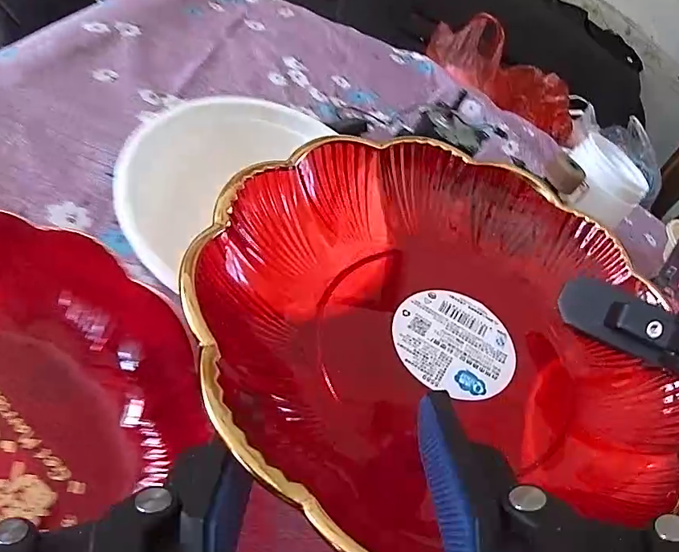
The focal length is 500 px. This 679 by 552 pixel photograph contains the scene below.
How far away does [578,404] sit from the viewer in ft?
0.576

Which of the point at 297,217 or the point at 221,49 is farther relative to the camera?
the point at 221,49

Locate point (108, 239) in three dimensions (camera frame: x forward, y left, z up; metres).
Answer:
(0.259, 0.131, 0.021)

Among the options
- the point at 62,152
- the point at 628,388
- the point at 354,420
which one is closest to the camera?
the point at 354,420

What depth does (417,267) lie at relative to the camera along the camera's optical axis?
192 mm

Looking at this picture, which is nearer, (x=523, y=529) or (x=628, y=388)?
(x=523, y=529)

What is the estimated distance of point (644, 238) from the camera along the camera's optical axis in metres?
0.610

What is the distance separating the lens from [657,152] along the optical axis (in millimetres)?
1656

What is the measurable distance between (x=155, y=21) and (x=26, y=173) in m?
0.267

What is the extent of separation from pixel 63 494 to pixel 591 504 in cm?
19.9

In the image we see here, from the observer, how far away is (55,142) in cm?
27.7

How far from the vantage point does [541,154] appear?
589 mm

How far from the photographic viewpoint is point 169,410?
0.615ft

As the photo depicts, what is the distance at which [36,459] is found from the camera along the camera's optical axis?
16.8 cm

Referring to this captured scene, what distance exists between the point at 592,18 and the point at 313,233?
175.6 cm

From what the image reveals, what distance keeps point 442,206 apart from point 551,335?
7.2cm

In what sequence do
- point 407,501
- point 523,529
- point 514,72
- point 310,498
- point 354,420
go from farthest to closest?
1. point 514,72
2. point 354,420
3. point 407,501
4. point 310,498
5. point 523,529

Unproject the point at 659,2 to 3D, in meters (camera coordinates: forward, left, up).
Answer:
(1.292, -1.145, 0.981)

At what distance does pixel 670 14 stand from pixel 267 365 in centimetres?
195.0

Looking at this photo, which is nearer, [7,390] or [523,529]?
[523,529]

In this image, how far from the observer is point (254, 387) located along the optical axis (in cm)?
12.9

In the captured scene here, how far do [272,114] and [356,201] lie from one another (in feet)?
0.433

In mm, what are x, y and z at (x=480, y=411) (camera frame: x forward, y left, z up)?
(163, -49, -47)
